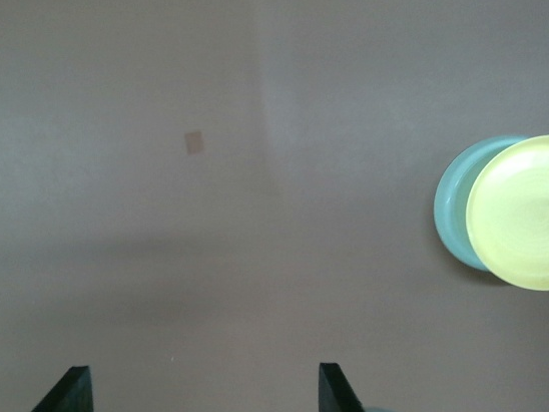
Input: For the fingertips to meet the yellow plate at (507, 206), what sideways, vertical and forward/back shift is required?
[A] left by 12.7 inches, down by 2.3 inches and forward by 10.9 inches
[B] left by 12.7 inches, up by 2.3 inches and forward by 10.9 inches
[C] right by 12.7 inches, up by 2.3 inches and forward by 10.9 inches
[D] right by 12.7 inches, down by 2.3 inches and forward by 10.9 inches
Output: [C]
